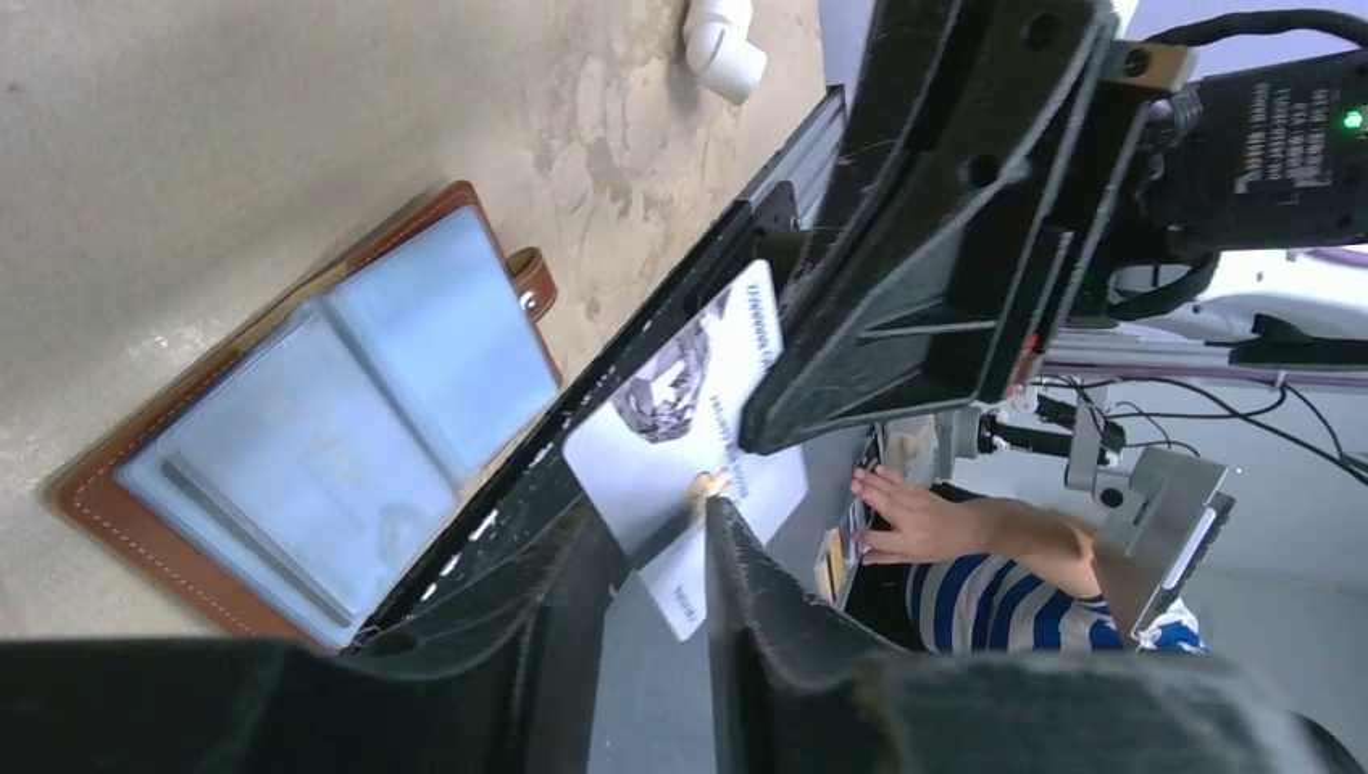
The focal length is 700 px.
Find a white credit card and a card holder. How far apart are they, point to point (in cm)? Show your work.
White credit card: at (652, 455), depth ≈ 13.4 cm
Card holder: at (268, 487), depth ≈ 20.6 cm
Gap across the image ≈ 12.1 cm
Depth gap = 20.6 - 13.4 = 7.2 cm
Straight-line distance = √(gap across the image² + depth gap²) = √(12.1² + 7.2²) = 14.1 cm
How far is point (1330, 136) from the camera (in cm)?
19.0
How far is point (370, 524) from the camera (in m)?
0.238
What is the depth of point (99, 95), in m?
0.169
